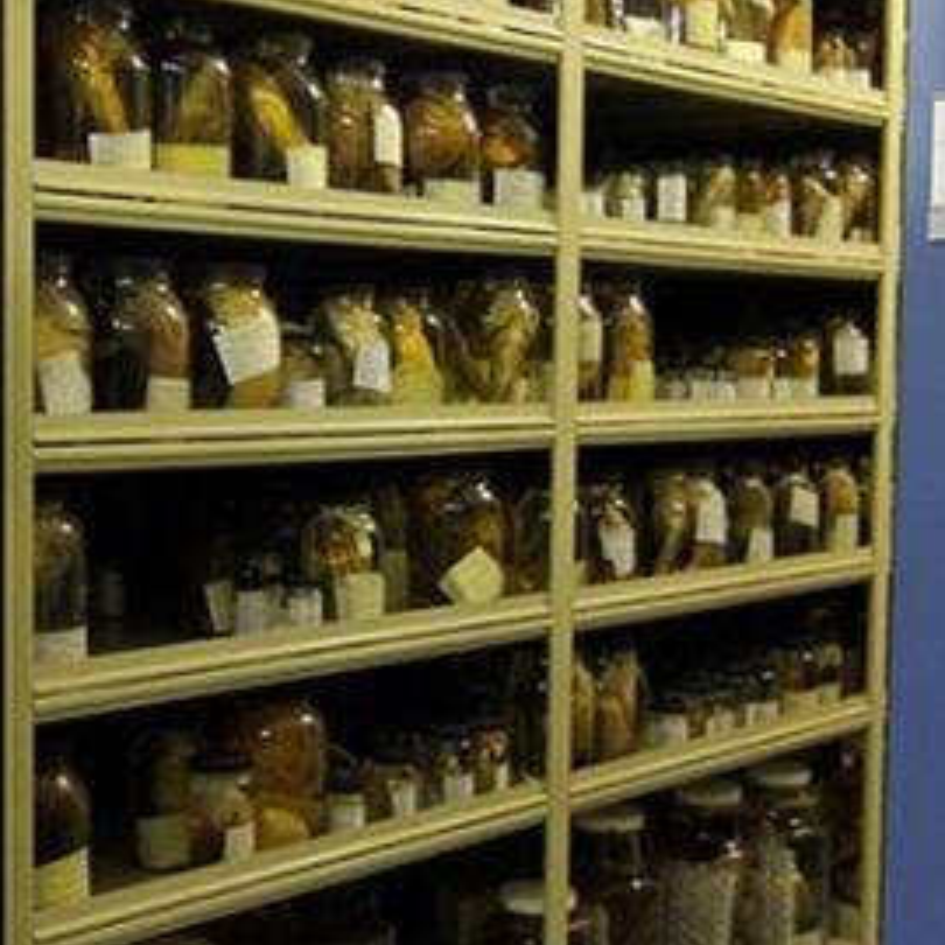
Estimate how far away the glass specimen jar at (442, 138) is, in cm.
223.4
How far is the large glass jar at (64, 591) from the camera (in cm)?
178.3
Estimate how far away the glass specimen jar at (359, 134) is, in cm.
212.1
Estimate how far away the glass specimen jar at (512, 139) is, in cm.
231.8
